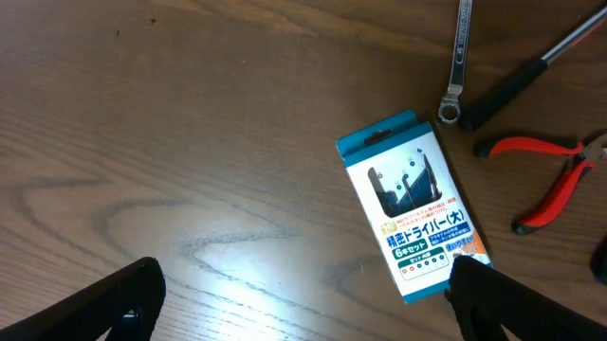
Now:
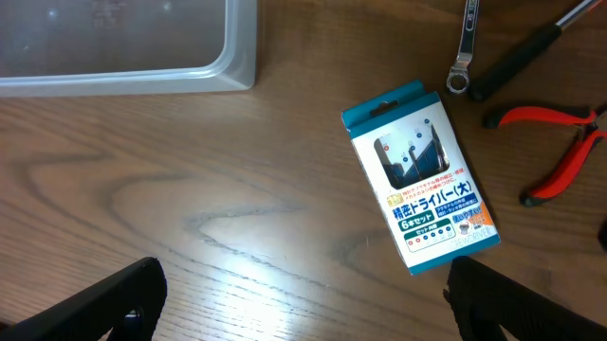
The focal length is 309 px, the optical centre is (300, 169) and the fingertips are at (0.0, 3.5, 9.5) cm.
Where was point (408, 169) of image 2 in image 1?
[401, 197]
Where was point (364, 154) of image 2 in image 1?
[358, 182]
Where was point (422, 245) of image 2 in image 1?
[416, 274]
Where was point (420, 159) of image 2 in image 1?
[413, 187]
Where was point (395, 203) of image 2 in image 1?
[389, 231]
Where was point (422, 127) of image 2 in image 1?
[415, 156]
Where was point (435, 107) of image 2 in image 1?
[428, 137]
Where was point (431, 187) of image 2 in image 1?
[424, 215]
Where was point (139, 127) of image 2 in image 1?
[136, 152]
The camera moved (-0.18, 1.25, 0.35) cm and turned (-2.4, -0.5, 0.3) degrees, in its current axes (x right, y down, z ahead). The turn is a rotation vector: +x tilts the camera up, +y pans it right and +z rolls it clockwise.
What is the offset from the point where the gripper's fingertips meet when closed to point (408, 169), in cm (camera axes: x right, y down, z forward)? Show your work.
Match in image 1: (401, 197)
Lens distortion: small
Without the rotation = (401, 197) rotated by (2.4, 0.5, -0.3) degrees = (404, 184)
Disparity in y = 184 - 169 = 15 px
Pixels from centre = 184 - 169 = 15 px
Depth = (focal length × move down - pixels from centre × move ahead) / disparity = (309 × 1.25 - 15 × 0.35) / 15 = (386.25 - 5.25) / 15 = 381 / 15 = 25.4 cm
Right of the camera = (x - centre x) × depth / focal length = (408 - 300) × 25.4 / 309 = 8.9 cm
Down from the camera = (y - centre y) × depth / focal length = (169 - 169) × 25.4 / 309 = 0.0 cm
From the fingertips = (right, down, depth) - fingertips = (8.9, 0.0, 25.4) - (0.0, 3.5, 9.5) = (8.9, -3.5, 15.9) cm
Between the fingers? no
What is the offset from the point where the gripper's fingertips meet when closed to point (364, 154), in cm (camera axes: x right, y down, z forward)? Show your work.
Match in image 1: (358, 182)
Lens distortion: small
Without the rotation = (358, 182) rotated by (2.4, 0.5, -0.3) degrees = (361, 169)
Disparity in y = 169 - 154 = 15 px
Pixels from centre = 169 - 169 = 0 px
Depth = (focal length × move down - pixels from centre × move ahead) / disparity = (309 × 1.25 - 0 × 0.35) / 15 = (386.25 - 0) / 15 = 386.25 / 15 = 25.8 cm
Right of the camera = (x - centre x) × depth / focal length = (364 - 300) × 25.8 / 309 = 5.3 cm
Down from the camera = (y - centre y) × depth / focal length = (154 - 169) × 25.8 / 309 = -1.3 cm
From the fingertips = (right, down, depth) - fingertips = (5.3, -1.3, 25.8) - (0.0, 3.5, 9.5) = (5.3, -4.8, 16.3) cm
Between the fingers? no
